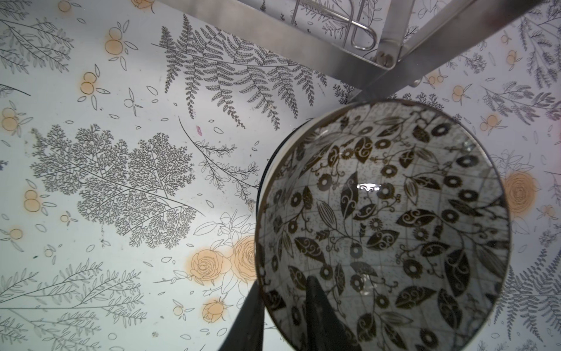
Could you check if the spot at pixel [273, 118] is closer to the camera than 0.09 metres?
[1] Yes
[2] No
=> 2
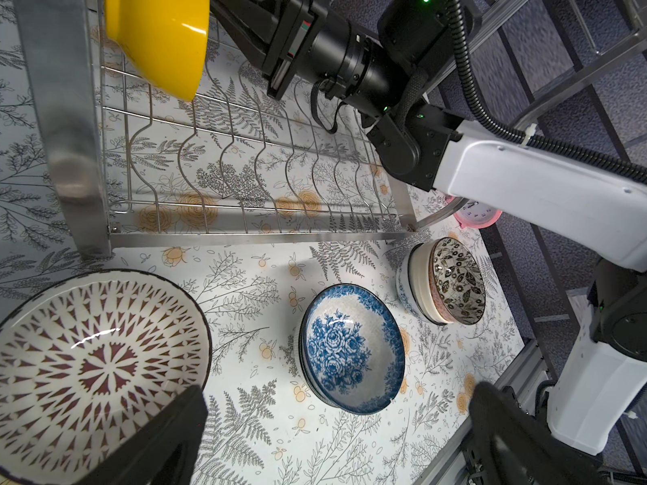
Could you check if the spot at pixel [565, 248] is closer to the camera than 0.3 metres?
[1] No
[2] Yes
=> 1
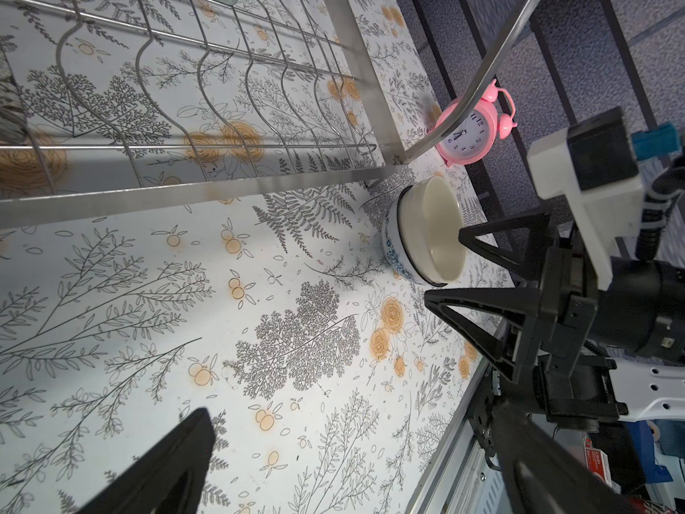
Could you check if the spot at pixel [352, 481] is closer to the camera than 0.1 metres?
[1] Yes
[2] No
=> 2
